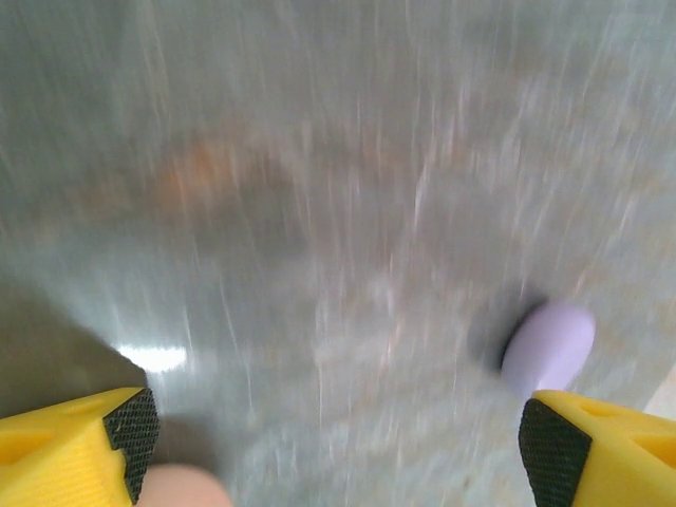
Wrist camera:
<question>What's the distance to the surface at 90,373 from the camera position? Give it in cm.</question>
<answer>8.4 centimetres</answer>
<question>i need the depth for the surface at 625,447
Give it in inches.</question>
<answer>2.4 inches</answer>
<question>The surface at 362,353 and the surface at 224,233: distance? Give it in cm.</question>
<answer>6.5 centimetres</answer>
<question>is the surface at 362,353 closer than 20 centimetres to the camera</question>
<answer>Yes</answer>
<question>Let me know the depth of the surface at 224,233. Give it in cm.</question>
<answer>8.8 centimetres</answer>
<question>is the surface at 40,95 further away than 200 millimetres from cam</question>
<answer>No</answer>
